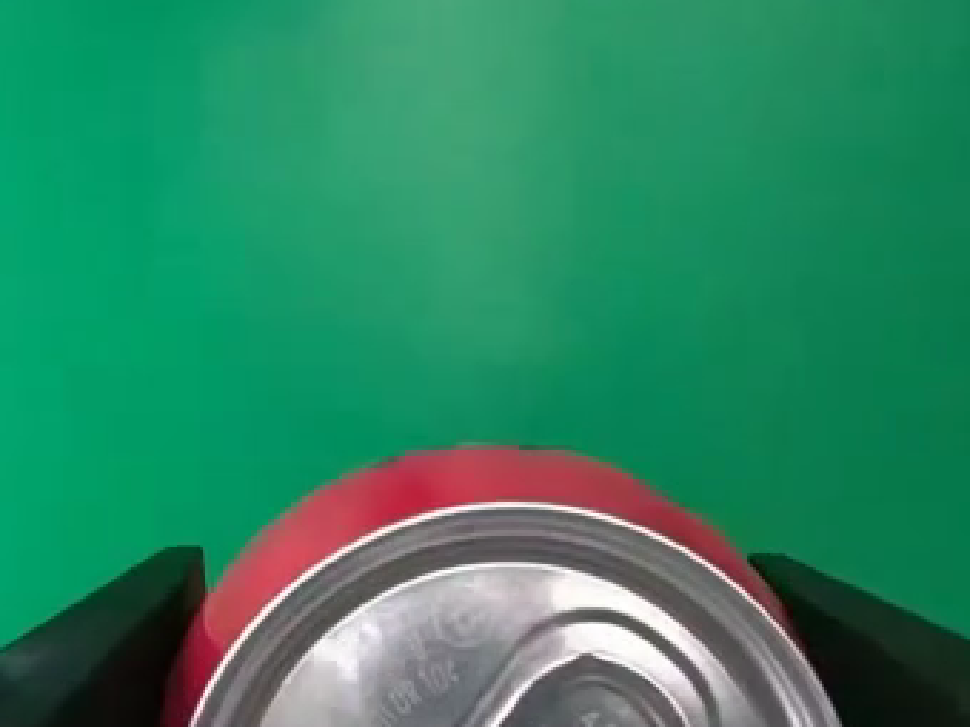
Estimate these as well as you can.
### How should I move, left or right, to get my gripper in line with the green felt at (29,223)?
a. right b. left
b

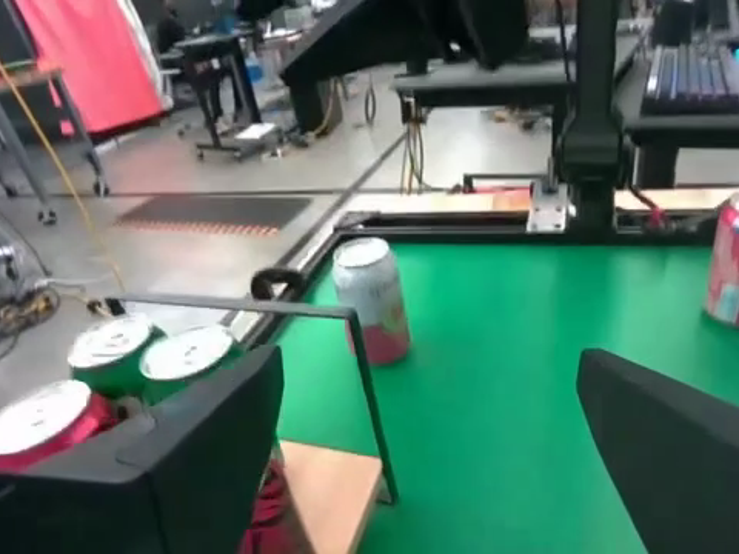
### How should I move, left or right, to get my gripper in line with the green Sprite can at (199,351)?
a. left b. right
a

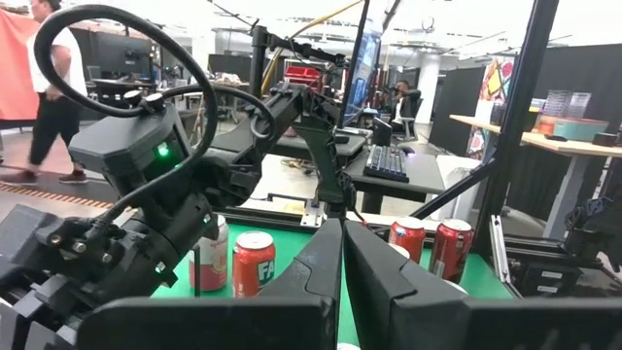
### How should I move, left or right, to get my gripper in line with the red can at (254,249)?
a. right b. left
b

